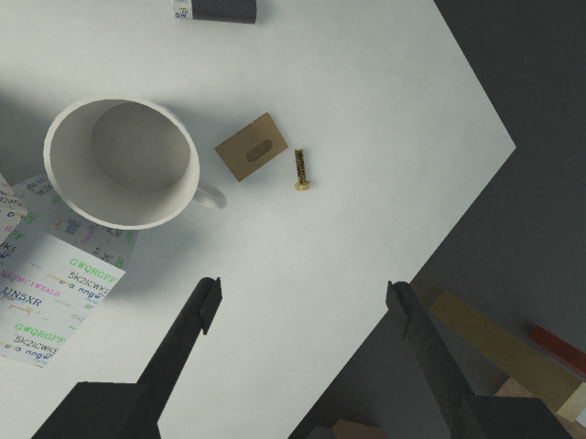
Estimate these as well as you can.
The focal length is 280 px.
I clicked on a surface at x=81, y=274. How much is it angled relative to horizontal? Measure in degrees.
0 deg.
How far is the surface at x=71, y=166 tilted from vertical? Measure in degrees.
0 deg.
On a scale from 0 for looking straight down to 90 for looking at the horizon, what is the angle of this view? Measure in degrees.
29 deg.
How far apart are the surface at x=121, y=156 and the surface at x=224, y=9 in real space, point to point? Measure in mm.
162 mm.
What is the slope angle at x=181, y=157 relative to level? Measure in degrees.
0 deg.
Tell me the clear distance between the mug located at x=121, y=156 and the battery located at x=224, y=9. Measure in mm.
73 mm.
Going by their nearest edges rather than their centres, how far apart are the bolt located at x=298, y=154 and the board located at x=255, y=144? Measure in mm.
7 mm.
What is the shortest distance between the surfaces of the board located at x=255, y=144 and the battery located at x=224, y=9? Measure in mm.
78 mm.
